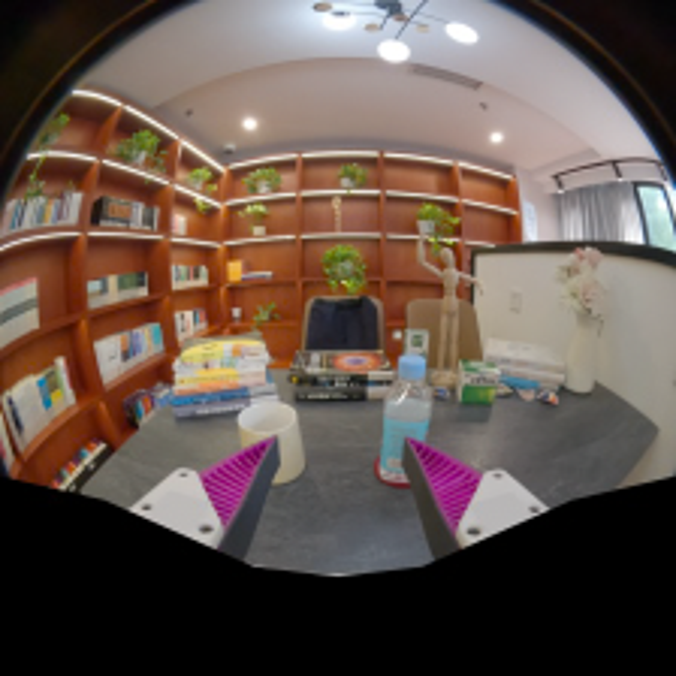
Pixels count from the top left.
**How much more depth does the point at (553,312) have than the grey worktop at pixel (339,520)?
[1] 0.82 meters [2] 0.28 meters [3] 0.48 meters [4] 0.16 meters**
[3]

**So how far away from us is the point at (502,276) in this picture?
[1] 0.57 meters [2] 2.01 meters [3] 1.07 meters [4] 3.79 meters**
[3]

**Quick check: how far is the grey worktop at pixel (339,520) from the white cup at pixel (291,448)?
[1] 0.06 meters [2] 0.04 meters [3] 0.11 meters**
[3]

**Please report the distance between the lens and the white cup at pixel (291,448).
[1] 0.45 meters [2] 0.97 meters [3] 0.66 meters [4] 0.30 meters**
[4]

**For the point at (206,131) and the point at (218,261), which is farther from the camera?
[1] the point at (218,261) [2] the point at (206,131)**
[1]

